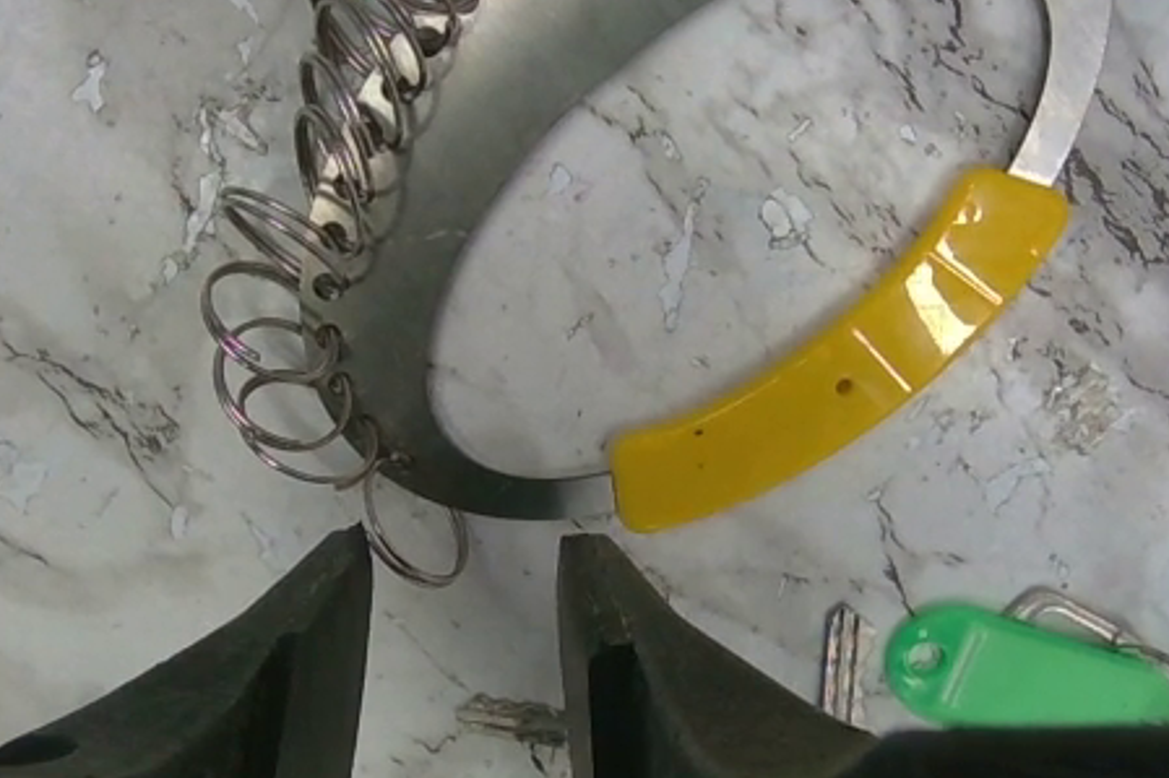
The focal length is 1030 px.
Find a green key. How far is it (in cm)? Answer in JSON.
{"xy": [964, 664], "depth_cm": 17.4}
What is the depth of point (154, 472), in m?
0.177
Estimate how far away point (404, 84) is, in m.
0.153
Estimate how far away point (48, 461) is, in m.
0.178
